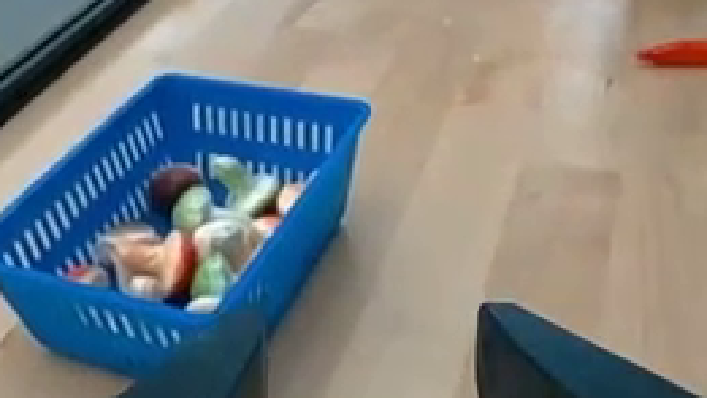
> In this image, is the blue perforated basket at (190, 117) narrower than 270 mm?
yes
